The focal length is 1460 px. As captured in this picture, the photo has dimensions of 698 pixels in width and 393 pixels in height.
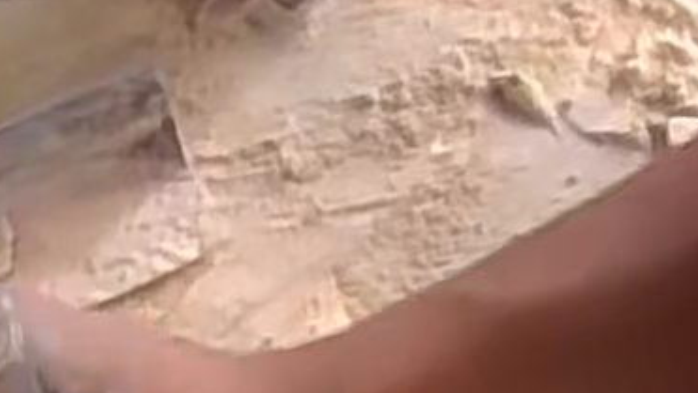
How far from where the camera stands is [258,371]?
1.120 ft

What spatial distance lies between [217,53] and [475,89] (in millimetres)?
153

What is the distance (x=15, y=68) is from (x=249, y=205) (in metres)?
0.177

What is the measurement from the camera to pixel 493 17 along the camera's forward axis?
34.17 inches

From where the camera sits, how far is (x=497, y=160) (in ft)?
2.656

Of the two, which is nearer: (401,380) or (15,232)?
(401,380)

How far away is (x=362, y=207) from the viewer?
0.789m

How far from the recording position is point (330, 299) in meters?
0.758

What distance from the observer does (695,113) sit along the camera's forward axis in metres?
0.817

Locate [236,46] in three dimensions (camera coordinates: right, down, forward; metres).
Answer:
(-0.067, -0.089, 0.860)

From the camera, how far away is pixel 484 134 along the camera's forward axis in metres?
0.819

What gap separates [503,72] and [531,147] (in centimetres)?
5.4

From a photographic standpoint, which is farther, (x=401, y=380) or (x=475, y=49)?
(x=475, y=49)

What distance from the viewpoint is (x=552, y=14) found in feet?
2.848

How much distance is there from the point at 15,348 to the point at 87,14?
2.017ft

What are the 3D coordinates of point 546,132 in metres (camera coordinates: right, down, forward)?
(0.111, -0.036, 0.819)

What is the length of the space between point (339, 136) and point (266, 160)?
4.3cm

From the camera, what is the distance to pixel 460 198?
796 millimetres

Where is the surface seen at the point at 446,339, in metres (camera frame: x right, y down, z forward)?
(0.023, 0.034, 0.349)

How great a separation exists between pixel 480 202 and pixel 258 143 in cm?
12.9
